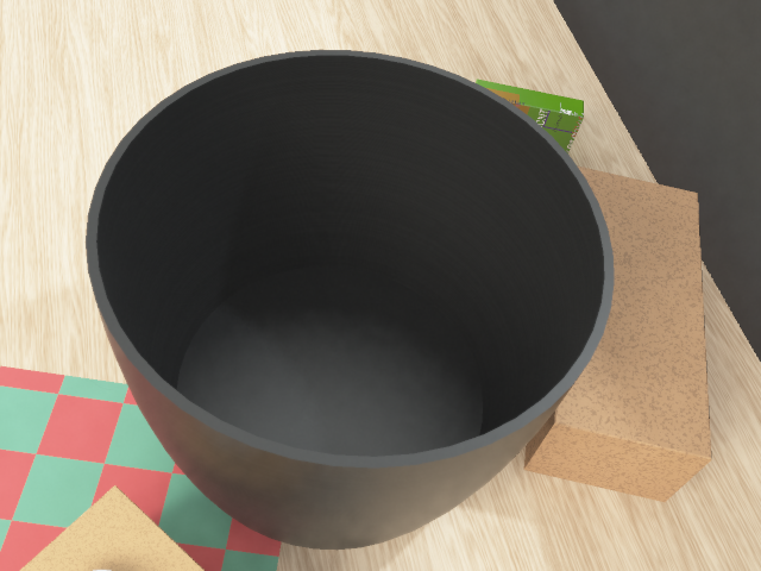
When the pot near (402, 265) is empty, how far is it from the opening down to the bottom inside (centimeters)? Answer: 17 cm
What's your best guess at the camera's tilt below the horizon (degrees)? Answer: 54°
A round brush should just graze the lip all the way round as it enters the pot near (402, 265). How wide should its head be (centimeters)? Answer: 24 cm
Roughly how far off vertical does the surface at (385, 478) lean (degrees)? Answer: 1°
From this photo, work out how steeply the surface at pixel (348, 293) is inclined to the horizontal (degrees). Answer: 0°
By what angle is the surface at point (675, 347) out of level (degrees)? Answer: 0°
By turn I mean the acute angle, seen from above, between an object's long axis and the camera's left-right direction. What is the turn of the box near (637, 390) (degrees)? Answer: 79°
